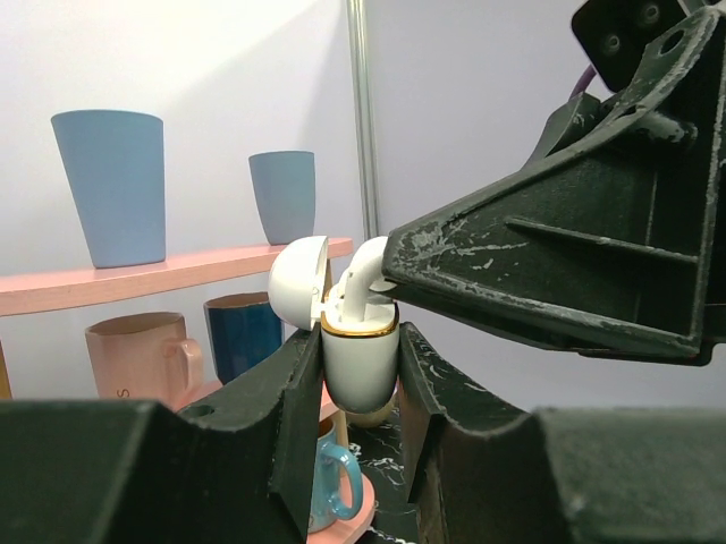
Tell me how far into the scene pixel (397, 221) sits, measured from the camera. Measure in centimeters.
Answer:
The range from the camera to pixel (397, 221) is 101 cm.
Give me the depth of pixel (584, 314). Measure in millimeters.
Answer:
From the viewpoint of this photo, pixel (584, 314) is 114 mm away.
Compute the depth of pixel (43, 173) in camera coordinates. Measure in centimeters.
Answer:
From the lens, pixel (43, 173) is about 57 cm away.
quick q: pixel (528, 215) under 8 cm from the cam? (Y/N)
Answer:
N
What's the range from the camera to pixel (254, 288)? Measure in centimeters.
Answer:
From where the picture was taken, pixel (254, 288) is about 84 cm away.
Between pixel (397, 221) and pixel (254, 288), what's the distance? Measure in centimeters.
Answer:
The direct distance between pixel (397, 221) and pixel (254, 288) works out to 37 cm.
